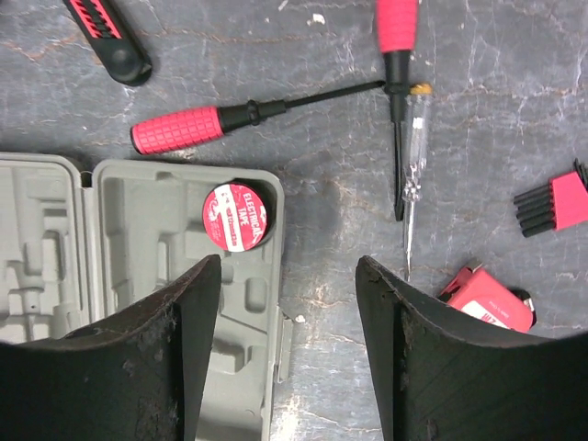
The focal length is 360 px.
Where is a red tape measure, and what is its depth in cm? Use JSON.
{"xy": [487, 299], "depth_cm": 24.1}
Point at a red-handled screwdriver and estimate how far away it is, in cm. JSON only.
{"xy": [211, 119], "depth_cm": 21.7}
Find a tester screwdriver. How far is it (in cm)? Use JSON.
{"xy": [409, 156], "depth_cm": 24.1}
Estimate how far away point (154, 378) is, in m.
0.08
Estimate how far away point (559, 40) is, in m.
0.23
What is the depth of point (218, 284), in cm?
14.5
